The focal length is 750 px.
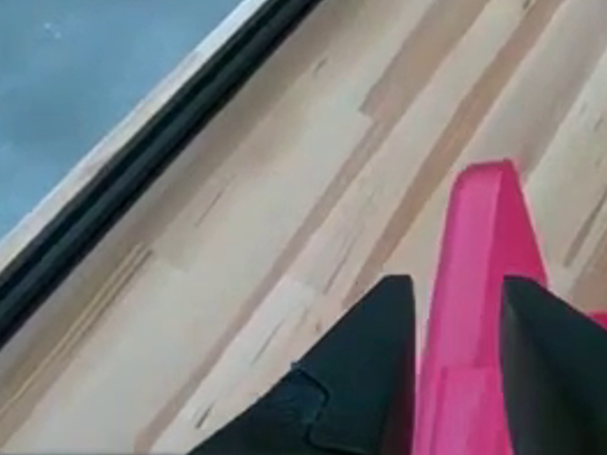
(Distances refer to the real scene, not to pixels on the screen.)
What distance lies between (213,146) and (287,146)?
0.149 feet

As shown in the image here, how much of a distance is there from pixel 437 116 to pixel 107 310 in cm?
23.2

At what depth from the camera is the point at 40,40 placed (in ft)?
5.730

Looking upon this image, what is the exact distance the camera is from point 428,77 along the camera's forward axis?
0.497 meters

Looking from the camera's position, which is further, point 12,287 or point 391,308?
point 12,287

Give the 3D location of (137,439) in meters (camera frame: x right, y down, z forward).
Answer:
(-0.081, 0.105, 0.390)

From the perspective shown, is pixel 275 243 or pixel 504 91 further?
pixel 504 91

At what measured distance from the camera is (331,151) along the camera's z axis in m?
0.470

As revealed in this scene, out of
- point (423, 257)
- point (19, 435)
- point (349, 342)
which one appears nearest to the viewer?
point (349, 342)

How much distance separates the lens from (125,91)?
5.463 feet

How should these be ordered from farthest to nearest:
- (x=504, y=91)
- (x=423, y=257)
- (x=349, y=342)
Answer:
(x=504, y=91), (x=423, y=257), (x=349, y=342)

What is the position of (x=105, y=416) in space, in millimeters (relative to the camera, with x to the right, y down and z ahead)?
(-98, 95, 396)

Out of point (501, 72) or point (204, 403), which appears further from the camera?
point (501, 72)

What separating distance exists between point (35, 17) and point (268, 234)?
1.541 m

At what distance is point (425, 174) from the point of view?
1.511ft

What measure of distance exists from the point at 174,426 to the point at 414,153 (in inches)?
8.35

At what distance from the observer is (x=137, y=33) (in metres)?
1.748

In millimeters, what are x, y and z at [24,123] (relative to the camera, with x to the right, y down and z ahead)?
(-576, -219, 1630)

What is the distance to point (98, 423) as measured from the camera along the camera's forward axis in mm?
394

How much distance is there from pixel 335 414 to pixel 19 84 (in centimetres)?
175.5

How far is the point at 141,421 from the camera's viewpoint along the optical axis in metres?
0.394

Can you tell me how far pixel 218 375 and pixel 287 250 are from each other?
8.0cm

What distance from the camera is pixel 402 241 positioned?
438 mm
